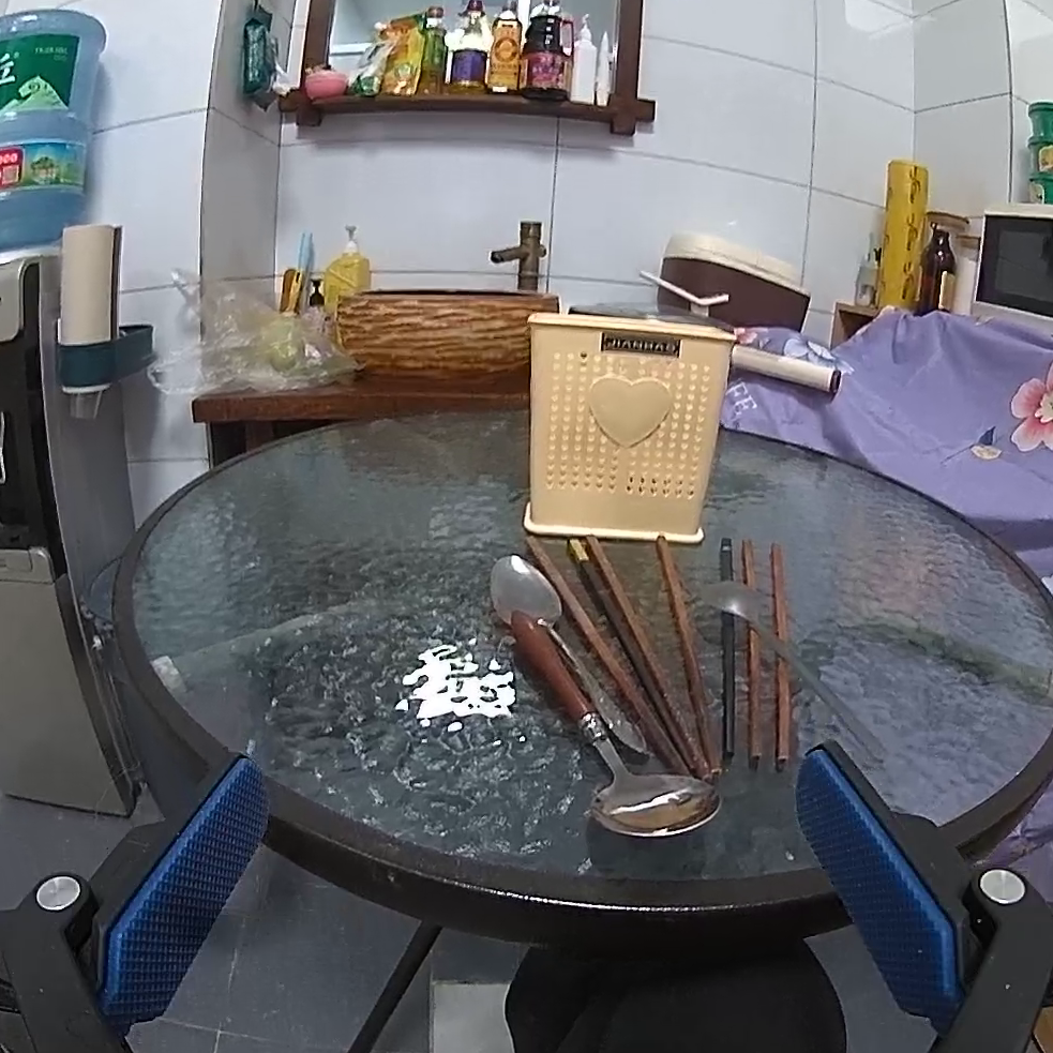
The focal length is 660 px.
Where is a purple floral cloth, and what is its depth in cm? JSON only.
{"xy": [1039, 444], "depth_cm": 73.2}
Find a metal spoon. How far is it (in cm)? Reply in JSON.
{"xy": [515, 584], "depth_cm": 36.6}
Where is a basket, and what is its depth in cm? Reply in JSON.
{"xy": [622, 391], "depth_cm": 43.1}
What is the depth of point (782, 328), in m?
1.151
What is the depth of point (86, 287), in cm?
66.9
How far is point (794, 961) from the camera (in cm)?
24.2
